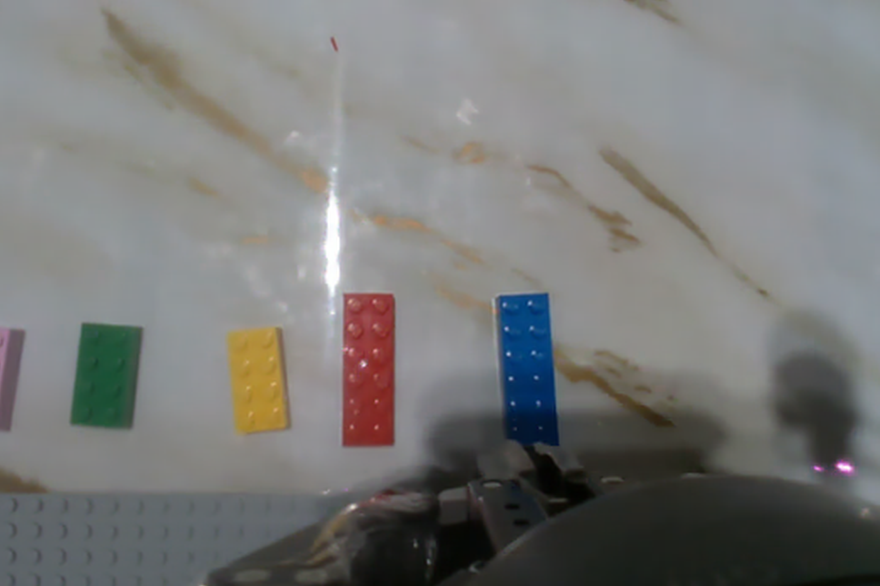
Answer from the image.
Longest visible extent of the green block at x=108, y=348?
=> 31 mm
